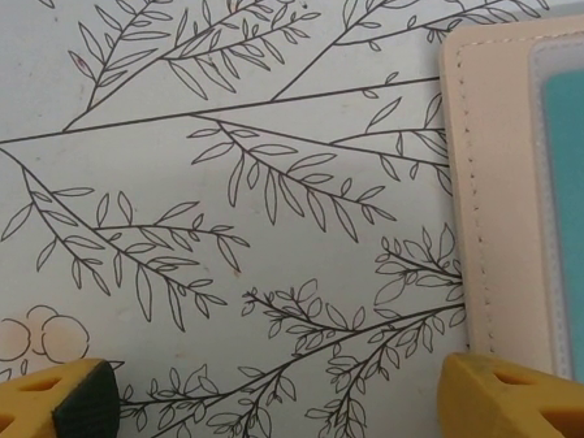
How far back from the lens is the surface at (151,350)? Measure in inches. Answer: Close to 3.8in.
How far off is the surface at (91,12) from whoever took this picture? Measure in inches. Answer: The surface at (91,12) sits about 3.7in away.
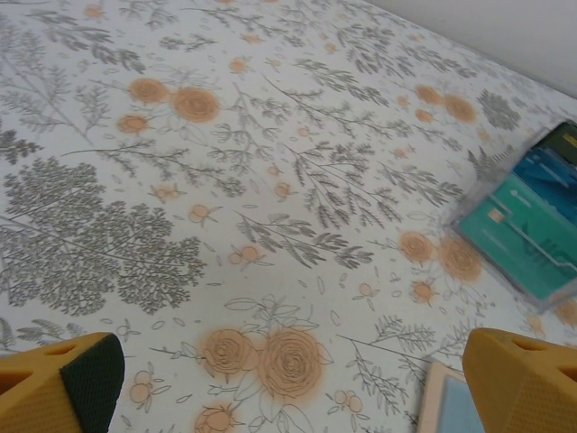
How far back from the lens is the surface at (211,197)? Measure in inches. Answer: Close to 10.5in.
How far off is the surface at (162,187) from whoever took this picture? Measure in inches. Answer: The surface at (162,187) sits about 10.3in away.
